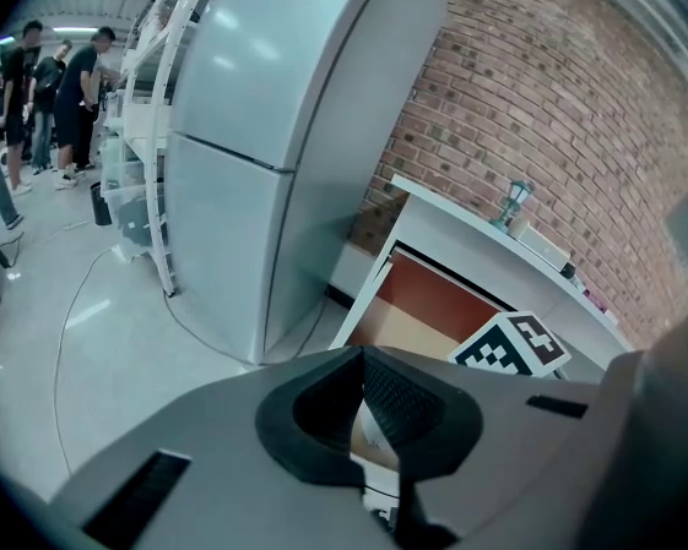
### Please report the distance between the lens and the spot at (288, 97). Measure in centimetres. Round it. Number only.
19

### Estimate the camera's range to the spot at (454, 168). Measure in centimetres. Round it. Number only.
59

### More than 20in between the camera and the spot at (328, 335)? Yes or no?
Yes.

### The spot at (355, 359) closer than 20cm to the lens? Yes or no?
Yes.

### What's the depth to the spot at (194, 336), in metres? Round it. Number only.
0.65

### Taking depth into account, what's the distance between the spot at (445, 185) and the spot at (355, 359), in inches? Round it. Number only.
31

